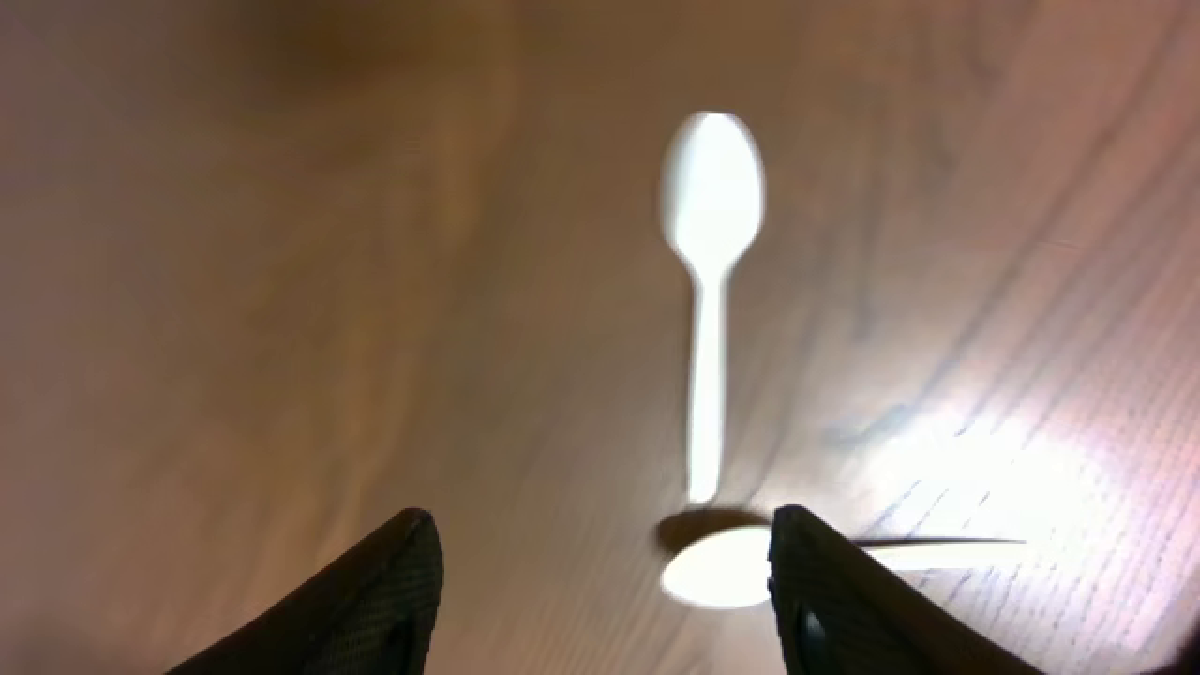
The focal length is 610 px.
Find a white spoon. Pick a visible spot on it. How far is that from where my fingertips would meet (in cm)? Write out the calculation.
Where the fingertips would meet: pixel (593, 558), depth ≈ 9.5 cm
White spoon: pixel (715, 167), depth ≈ 25.5 cm
Ahead = object depth − fingertip depth = 25.5 − 9.5 = 16.0 cm
Right of the fingertips ≈ 5.1 cm
Down from the fingertips ≈ -10.5 cm
Distance = √(ahead² + right² + down²) = √(16.0² + 5.1² + (-10.5)²) = 19.8 cm
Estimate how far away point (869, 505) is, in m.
0.280
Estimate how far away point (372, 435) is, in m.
0.289
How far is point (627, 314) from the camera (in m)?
0.270
